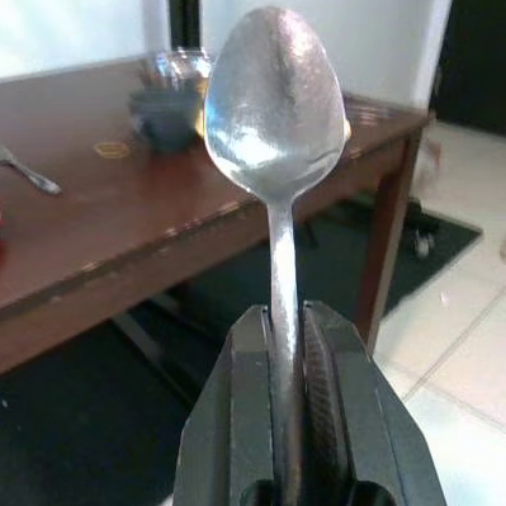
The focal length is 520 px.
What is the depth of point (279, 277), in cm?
10.8
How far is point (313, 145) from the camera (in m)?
0.13
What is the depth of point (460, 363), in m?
1.24
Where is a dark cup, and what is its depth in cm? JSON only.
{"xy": [170, 127], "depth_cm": 60.6}
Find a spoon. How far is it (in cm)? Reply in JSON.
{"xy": [274, 107], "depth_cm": 13.0}
